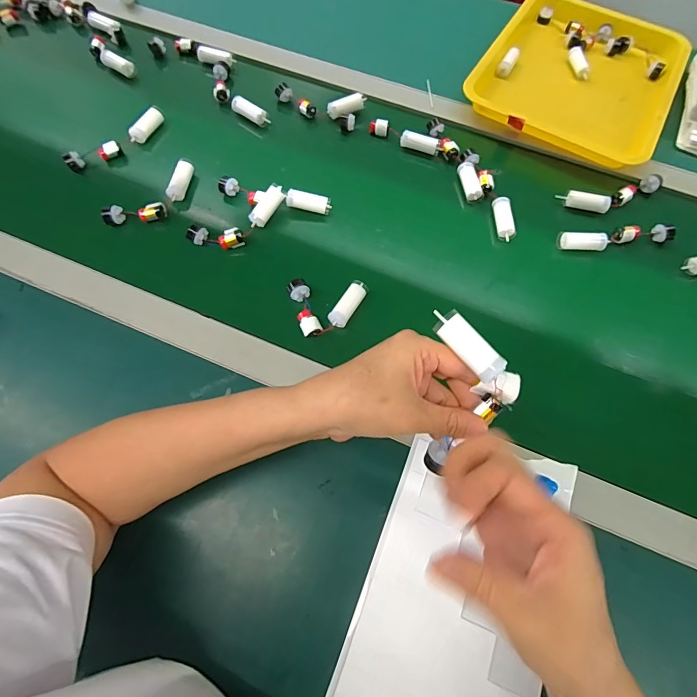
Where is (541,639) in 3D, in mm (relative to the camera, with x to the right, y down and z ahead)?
(88, 131, 193)

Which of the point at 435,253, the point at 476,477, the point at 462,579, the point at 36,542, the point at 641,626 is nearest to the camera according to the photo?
the point at 462,579

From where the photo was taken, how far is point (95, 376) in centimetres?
42.4

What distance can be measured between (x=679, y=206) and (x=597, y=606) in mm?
531

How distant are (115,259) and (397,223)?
14.60 inches

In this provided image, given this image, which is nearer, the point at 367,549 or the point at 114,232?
the point at 367,549

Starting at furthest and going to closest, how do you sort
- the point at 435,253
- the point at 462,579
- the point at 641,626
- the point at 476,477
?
1. the point at 435,253
2. the point at 641,626
3. the point at 476,477
4. the point at 462,579

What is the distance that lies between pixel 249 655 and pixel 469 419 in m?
0.257

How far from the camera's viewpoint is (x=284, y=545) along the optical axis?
0.363 m

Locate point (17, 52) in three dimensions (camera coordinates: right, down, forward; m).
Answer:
(-0.554, -0.500, 0.650)

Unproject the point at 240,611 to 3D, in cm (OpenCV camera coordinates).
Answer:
(-8.7, 21.0, 35.0)

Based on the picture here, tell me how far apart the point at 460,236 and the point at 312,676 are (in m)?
0.456

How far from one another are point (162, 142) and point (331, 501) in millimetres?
518

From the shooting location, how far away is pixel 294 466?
0.384 meters

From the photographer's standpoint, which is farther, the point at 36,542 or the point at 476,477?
the point at 36,542

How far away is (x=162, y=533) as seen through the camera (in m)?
0.361

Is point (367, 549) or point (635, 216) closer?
point (367, 549)

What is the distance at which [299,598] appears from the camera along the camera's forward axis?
350 millimetres

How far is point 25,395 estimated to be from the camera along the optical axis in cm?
40.9

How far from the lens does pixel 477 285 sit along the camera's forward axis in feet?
1.538

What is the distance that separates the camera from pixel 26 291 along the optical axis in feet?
1.454

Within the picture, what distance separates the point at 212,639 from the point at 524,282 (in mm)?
464

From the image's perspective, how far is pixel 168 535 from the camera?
361mm
